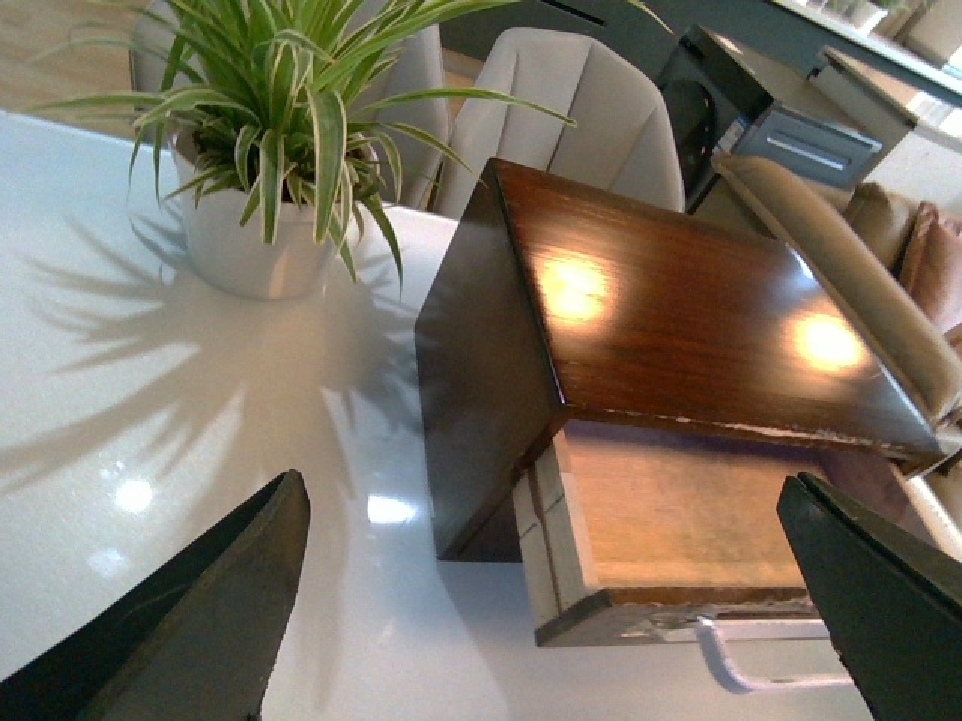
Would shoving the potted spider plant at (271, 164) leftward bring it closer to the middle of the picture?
no

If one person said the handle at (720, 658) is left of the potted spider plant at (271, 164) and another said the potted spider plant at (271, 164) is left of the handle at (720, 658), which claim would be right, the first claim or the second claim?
the second claim

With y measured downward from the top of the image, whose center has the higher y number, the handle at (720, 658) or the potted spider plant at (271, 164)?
the handle

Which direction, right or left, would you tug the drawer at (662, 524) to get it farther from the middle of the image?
right

